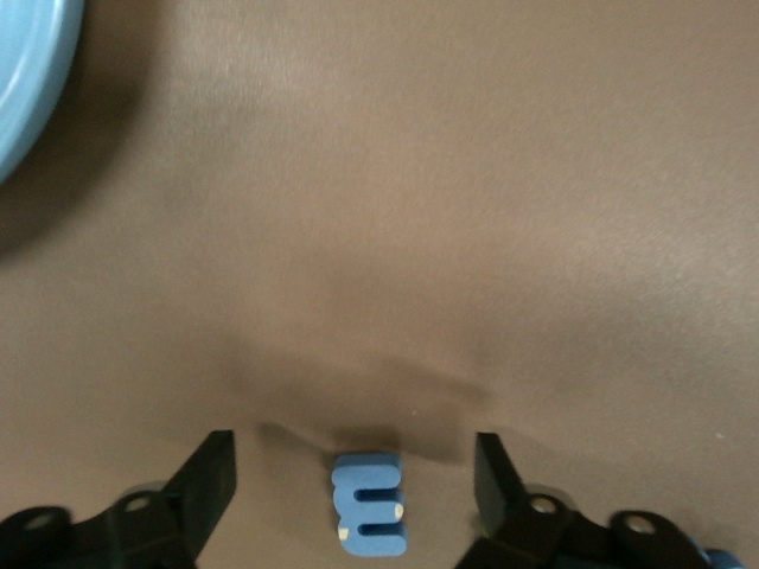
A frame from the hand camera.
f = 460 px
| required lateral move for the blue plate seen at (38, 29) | Left. |
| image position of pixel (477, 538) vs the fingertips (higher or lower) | Lower. |
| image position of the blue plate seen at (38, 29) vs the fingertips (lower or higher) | Higher. |
